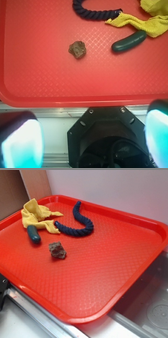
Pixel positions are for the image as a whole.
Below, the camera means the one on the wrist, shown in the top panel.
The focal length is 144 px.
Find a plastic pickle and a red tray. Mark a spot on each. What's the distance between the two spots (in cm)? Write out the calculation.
Plastic pickle: at (128, 41), depth: about 27.3 cm
Red tray: at (42, 85), depth: about 28.6 cm
Difference across the image: about 19.1 cm
Depth difference = 28.6 - 27.3 = 1.3 cm
Distance = sqrt(difference across the image^2 + depth difference^2) = sqrt(19.1^2 + 1.3^2) = 19.1 cm
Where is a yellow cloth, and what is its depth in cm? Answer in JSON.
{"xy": [154, 13], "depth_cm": 28.6}
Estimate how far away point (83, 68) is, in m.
0.29
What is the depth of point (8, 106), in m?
0.29
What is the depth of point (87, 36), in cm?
29.3
